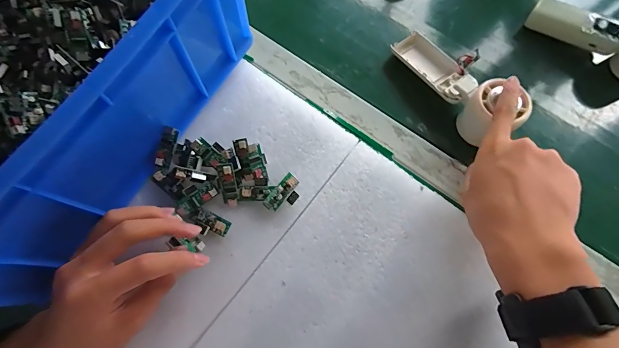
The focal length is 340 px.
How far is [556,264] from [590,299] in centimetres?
2.4

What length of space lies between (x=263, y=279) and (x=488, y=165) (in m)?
0.213

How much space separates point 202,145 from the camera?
0.306 metres

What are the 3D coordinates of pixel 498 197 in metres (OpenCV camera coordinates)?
(0.144, 0.018, 0.255)

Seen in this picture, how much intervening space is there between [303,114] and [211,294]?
189 millimetres

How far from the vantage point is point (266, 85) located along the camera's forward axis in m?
0.353

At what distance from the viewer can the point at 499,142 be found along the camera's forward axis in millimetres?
280

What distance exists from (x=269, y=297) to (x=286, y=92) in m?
0.201

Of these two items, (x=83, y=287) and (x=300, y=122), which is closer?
(x=83, y=287)

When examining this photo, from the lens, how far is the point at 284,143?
33.4 centimetres

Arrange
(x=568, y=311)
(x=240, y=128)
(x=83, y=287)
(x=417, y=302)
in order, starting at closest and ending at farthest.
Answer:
(x=568, y=311) → (x=83, y=287) → (x=417, y=302) → (x=240, y=128)

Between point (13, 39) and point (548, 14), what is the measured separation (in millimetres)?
568

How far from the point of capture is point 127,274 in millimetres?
231

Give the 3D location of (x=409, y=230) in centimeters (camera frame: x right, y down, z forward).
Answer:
(9.2, 5.2, 30.9)

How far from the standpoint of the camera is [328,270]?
0.969ft

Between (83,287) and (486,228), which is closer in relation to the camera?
(83,287)

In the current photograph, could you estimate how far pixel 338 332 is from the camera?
0.918 ft

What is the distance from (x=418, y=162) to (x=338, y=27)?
20.7 centimetres

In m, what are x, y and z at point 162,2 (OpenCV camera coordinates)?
(-0.101, -0.118, 0.231)

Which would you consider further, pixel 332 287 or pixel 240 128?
pixel 240 128

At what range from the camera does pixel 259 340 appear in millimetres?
277

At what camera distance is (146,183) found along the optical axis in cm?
31.6

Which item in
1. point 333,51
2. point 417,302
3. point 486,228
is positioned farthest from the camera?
point 333,51
